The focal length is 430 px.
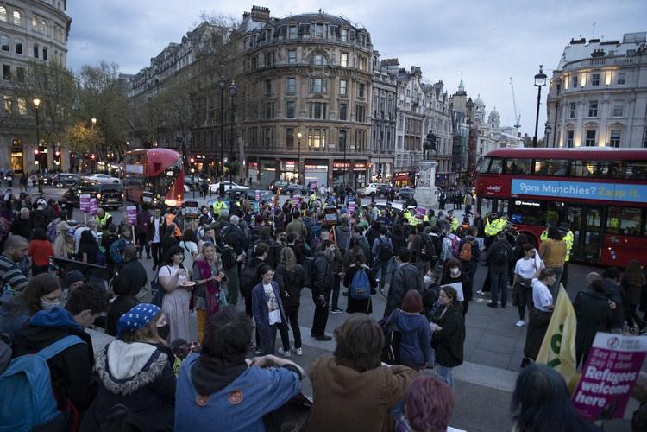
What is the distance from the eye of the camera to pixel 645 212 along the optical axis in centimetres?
1428

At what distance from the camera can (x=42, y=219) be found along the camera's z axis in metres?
13.0

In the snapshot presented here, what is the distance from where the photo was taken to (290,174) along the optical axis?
56.9 meters

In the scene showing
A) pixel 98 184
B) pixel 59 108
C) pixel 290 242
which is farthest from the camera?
pixel 59 108

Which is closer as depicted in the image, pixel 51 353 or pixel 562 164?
pixel 51 353

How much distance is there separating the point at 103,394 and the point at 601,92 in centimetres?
6344

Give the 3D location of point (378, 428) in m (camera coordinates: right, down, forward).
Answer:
(0.33, 1.28, 2.60)

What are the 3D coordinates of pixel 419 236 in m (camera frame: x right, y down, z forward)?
(2.45, 0.52, 10.95)

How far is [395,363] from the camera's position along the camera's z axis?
209 inches

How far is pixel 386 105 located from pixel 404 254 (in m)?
62.9

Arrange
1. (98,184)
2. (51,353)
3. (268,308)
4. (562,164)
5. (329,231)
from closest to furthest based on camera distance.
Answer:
1. (51,353)
2. (268,308)
3. (329,231)
4. (562,164)
5. (98,184)

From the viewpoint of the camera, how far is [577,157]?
51.6 ft

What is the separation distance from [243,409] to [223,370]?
24 centimetres

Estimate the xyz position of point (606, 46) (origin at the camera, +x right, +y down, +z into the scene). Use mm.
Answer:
(37987, -22792, 57844)

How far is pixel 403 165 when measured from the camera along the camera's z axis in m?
74.9

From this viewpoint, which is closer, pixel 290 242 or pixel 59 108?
pixel 290 242

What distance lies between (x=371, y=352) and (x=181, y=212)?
49.2 ft

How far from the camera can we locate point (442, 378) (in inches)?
220

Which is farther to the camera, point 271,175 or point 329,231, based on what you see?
point 271,175

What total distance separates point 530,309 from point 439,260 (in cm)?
632

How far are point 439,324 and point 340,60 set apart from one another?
178ft

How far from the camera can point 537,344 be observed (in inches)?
261

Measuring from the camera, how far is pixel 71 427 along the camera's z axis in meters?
3.13
